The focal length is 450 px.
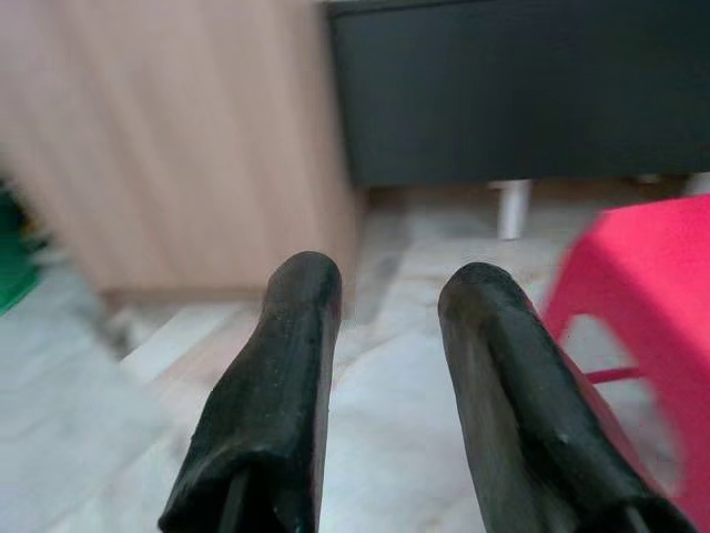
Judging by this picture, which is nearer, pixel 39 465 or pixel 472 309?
pixel 472 309

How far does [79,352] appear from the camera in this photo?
0.988 meters

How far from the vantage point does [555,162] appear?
2.909 feet

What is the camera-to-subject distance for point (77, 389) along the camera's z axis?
90.5 centimetres

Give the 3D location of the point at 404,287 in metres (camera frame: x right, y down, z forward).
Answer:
(0.109, 0.050, 1.026)

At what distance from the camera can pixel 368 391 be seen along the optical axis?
82.3cm

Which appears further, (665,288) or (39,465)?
(39,465)

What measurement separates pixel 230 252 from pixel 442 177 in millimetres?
457

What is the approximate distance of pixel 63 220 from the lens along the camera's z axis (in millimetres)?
888

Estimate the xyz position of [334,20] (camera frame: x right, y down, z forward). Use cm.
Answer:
(-3.8, -42.5, 77.6)

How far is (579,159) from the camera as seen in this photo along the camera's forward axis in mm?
879

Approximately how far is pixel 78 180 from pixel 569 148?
0.935 metres

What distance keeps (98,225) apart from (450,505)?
2.673 ft

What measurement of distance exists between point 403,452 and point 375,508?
3.81 inches

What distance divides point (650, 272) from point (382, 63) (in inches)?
24.56

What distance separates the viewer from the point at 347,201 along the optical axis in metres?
0.977

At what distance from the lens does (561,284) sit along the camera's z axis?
0.436 metres

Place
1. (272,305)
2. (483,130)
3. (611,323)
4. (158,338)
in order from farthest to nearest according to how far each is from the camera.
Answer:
(158,338), (483,130), (611,323), (272,305)

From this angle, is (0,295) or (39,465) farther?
(0,295)

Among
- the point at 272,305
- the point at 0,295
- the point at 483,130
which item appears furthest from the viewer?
the point at 0,295

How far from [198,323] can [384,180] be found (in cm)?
52.5

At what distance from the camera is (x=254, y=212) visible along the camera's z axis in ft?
2.709

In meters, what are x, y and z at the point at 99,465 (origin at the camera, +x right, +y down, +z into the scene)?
(-0.447, 0.349, 0.776)
